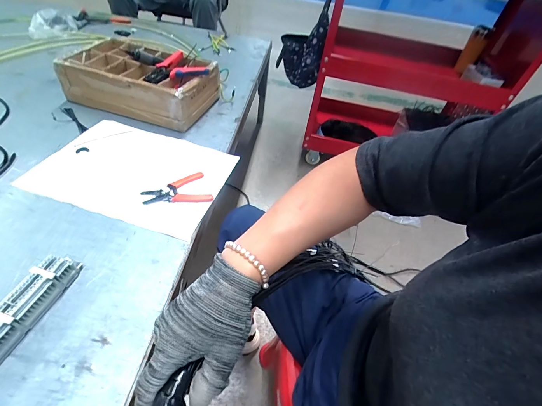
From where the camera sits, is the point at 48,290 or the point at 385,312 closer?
the point at 385,312

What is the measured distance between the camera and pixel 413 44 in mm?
1766

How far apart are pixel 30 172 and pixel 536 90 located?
5.120ft

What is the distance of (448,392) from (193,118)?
0.857m

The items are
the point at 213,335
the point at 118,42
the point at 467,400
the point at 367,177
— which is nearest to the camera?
the point at 467,400

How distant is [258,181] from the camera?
1.465m

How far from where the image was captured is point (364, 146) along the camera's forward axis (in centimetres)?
30.9

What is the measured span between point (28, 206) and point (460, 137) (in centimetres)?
77.1

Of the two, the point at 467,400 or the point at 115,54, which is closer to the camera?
the point at 467,400

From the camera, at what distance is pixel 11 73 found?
1.003 m

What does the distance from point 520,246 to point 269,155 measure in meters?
1.477

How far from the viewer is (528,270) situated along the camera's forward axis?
172 millimetres

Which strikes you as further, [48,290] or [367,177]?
[48,290]

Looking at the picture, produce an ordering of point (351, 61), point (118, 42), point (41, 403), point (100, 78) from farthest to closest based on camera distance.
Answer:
point (351, 61) > point (118, 42) > point (100, 78) > point (41, 403)

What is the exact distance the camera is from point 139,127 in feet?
2.807

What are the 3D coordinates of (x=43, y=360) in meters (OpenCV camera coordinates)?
(-0.329, 0.228, 0.412)

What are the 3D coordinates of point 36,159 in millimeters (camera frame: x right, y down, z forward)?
(-590, -109, 718)

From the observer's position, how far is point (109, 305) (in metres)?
0.471

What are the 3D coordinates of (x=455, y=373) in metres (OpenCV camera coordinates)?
(0.116, 0.108, 0.180)

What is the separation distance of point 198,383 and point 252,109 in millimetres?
1724

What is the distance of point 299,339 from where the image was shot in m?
0.519

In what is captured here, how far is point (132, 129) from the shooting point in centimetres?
81.7

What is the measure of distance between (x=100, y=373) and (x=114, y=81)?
0.739 meters
